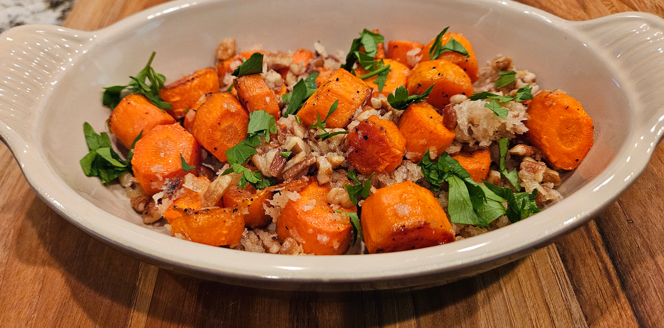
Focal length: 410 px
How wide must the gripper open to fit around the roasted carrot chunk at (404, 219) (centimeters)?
roughly 3.3 cm
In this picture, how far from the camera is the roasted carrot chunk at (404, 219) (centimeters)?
It's roughly 15.3 cm from the lens.
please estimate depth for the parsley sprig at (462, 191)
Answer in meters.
0.177 m.
